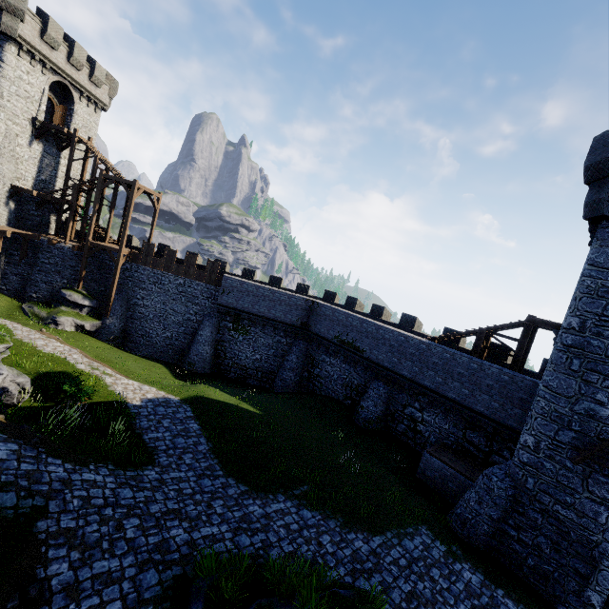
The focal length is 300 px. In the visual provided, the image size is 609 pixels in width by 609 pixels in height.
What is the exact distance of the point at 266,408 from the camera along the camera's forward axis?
64.0 feet

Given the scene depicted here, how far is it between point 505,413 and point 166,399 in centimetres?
1772

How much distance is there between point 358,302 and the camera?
1115 inches

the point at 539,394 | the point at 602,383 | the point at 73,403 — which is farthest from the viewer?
the point at 73,403

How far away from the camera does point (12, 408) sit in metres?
12.3

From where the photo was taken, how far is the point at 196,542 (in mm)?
8812

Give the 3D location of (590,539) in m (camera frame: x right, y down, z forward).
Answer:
(9.95, 8.16, 10.59)

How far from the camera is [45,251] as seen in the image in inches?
1035

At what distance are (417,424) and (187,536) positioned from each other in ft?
47.6

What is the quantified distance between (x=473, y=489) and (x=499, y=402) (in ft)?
15.5

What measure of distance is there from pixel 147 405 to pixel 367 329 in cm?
1447

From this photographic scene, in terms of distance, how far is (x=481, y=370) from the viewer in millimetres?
16406

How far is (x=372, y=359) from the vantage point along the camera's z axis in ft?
69.8

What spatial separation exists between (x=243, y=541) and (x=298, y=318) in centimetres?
1818

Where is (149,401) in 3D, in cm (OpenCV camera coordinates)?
(-809, 505, 1592)

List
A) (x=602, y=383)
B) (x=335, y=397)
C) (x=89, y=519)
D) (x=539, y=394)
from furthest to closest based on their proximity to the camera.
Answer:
1. (x=335, y=397)
2. (x=539, y=394)
3. (x=602, y=383)
4. (x=89, y=519)

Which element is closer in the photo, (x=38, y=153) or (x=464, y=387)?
(x=464, y=387)

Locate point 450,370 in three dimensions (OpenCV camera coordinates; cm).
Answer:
(840, 380, 1752)

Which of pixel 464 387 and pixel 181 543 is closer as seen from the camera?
pixel 181 543

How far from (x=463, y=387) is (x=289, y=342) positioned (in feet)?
47.6

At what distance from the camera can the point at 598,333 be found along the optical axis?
1112 cm

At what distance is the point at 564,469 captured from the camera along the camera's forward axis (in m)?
11.3

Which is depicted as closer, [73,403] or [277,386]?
[73,403]
